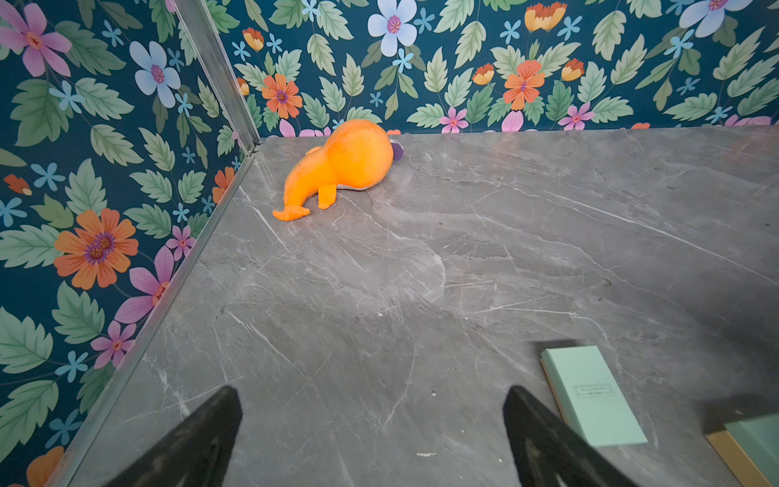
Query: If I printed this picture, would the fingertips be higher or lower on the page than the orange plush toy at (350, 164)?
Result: lower
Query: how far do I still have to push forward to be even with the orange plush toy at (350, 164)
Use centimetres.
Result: 38.2 centimetres
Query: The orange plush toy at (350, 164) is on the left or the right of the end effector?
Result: left
